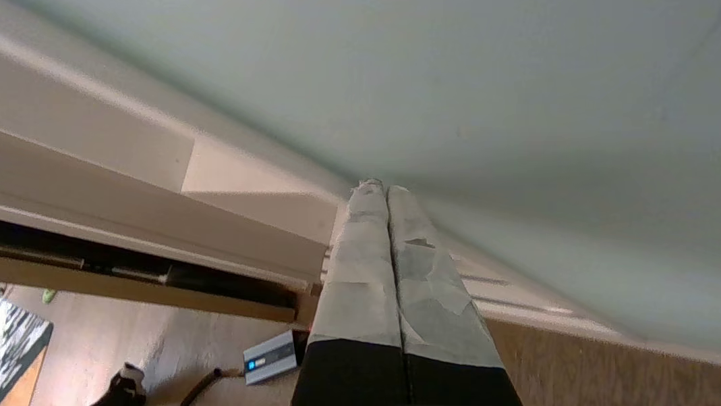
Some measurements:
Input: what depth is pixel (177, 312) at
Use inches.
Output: It's roughly 65 inches from the lens.
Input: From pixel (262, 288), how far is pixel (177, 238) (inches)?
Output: My estimate is 17 inches.
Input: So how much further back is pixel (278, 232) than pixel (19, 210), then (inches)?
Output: By about 15 inches.
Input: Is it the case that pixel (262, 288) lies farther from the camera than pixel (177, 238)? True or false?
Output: true
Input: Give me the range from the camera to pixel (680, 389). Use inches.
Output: Roughly 29 inches from the viewpoint.
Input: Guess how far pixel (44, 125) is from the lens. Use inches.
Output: Estimated at 27 inches.
